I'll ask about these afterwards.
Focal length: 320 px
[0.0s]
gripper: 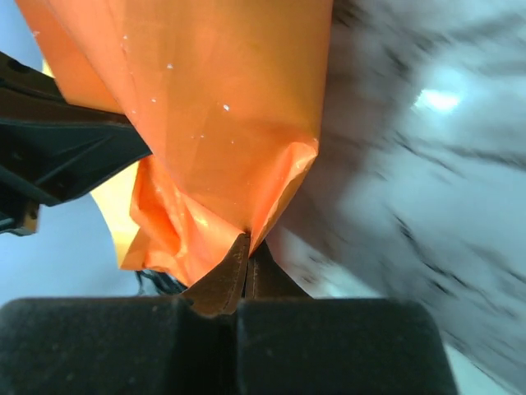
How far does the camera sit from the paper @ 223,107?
9.7 centimeters
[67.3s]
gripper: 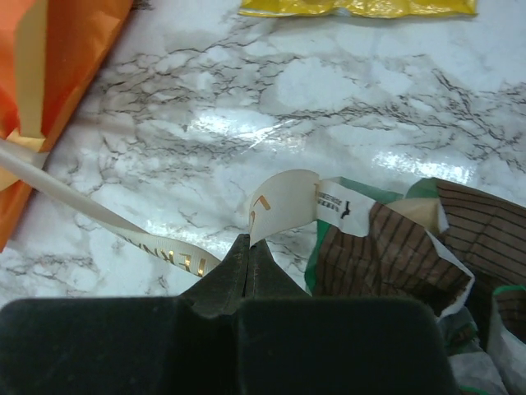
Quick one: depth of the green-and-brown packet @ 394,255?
12.9 centimeters
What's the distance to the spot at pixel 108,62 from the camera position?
31.9 centimeters
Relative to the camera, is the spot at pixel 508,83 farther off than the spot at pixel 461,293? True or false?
True
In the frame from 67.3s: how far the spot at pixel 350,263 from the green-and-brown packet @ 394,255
2.2 centimeters
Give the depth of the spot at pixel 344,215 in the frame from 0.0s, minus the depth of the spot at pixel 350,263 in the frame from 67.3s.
-2.6 centimeters
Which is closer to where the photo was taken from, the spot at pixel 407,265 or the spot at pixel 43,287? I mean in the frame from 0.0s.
The spot at pixel 407,265
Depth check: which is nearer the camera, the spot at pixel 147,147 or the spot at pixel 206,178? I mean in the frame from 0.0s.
The spot at pixel 206,178
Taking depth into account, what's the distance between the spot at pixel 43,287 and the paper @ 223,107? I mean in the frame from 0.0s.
70.4 centimeters
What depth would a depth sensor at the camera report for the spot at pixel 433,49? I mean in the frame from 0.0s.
7.2 centimeters
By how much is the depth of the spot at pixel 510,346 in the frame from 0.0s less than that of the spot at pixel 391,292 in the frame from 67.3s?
4.3 centimeters
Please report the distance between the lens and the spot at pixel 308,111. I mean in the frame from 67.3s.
27.0 centimeters
